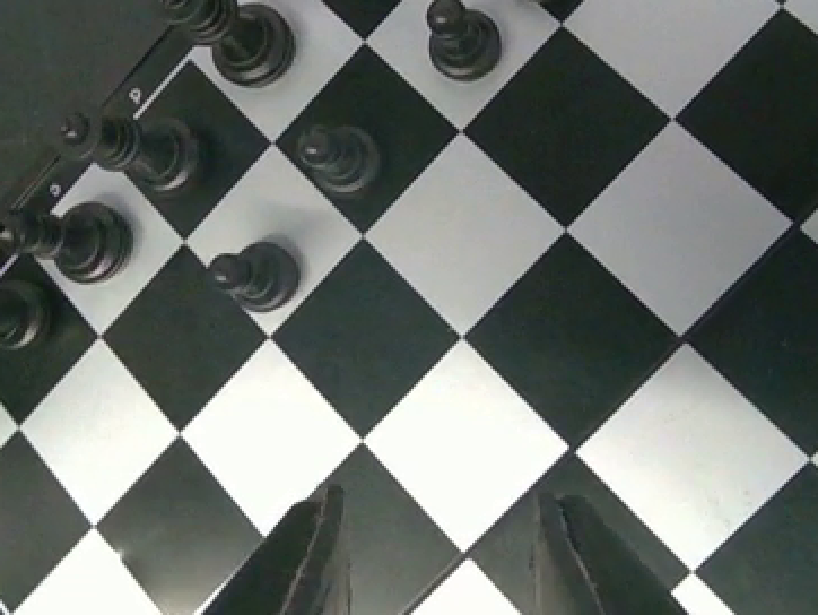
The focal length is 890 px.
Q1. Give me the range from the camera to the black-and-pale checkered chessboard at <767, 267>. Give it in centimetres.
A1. Approx. 17.4 centimetres.

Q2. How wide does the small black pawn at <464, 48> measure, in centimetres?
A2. Approx. 1.5 centimetres.

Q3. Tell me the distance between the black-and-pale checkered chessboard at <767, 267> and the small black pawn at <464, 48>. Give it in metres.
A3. Approx. 0.075 metres.

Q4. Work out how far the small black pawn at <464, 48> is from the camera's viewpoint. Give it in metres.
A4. Approx. 0.185 metres.

